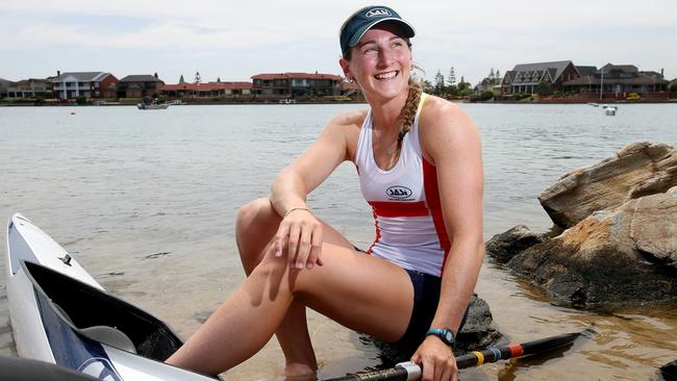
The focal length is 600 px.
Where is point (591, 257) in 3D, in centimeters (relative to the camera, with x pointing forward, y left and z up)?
(608, -256, -68)

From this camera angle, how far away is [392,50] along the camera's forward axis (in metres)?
3.52

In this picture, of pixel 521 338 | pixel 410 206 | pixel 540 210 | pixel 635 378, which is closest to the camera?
pixel 410 206

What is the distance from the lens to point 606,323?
536cm

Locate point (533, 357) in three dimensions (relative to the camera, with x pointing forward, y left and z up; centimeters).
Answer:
(452, -147, -126)

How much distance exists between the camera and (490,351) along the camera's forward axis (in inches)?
139

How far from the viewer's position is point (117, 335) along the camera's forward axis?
3.35 meters

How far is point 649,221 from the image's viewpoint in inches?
232

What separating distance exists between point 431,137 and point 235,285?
4.20 metres

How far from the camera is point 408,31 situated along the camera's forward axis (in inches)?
138

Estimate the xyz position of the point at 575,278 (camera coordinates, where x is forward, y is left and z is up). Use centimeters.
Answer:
(623, -246, -91)

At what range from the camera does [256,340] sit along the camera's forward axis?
2.96 metres

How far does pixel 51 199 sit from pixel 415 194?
12607 millimetres

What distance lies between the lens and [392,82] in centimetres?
354

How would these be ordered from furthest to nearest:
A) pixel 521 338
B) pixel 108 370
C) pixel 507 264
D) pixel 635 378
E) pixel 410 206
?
pixel 507 264 > pixel 521 338 > pixel 635 378 > pixel 410 206 > pixel 108 370

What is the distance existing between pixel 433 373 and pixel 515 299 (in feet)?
12.4

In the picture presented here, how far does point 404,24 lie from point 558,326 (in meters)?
3.30

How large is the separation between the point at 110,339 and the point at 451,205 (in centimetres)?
198

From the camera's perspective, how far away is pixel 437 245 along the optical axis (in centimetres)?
348

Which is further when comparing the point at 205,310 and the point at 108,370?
the point at 205,310

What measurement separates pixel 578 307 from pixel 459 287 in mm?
3524

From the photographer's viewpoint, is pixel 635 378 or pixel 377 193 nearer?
pixel 377 193

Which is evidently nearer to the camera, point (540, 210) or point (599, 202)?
point (599, 202)
